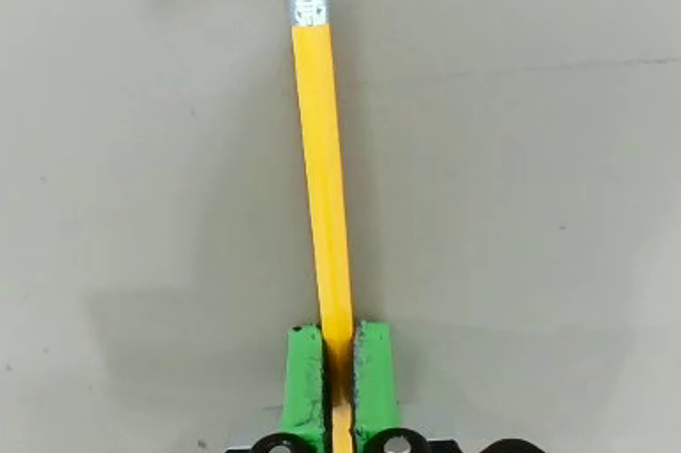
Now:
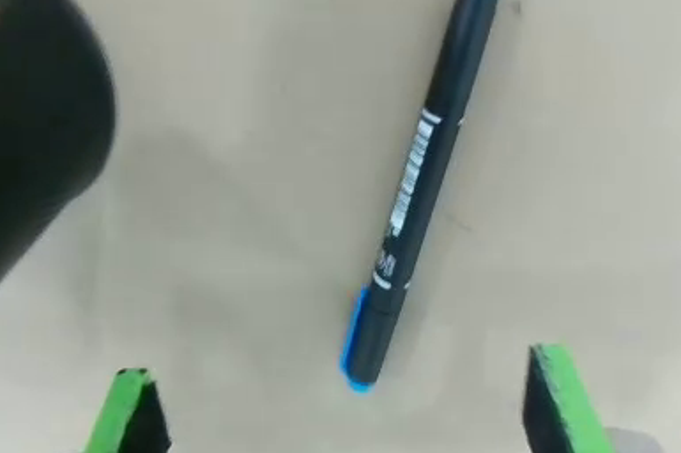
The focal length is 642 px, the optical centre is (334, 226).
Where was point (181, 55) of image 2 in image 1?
out of view
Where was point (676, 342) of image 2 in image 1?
out of view
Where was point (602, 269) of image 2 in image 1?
out of view
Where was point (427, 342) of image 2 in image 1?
out of view
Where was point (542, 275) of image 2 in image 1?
out of view
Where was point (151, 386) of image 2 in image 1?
on the gripper
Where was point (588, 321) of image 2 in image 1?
out of view
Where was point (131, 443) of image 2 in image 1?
on the gripper
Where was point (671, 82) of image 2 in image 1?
out of view
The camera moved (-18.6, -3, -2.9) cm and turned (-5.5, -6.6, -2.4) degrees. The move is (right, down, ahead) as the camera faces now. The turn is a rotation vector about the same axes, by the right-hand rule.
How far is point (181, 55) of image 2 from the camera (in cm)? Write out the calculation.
Same point in image 1: out of view, so can't triangulate
Depth by eye ≈ 15.5 cm
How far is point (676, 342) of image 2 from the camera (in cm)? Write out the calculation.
Same point in image 1: out of view, so can't triangulate
Depth by eye ≈ 18.7 cm
